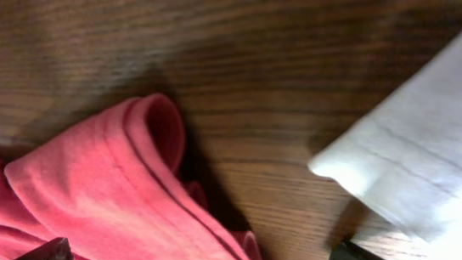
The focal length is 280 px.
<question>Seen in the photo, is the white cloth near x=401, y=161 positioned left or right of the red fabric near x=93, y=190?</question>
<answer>right</answer>
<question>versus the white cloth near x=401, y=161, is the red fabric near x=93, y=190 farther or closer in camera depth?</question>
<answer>farther</answer>
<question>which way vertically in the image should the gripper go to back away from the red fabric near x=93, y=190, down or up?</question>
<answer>down</answer>
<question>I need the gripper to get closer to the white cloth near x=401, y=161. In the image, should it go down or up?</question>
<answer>up</answer>
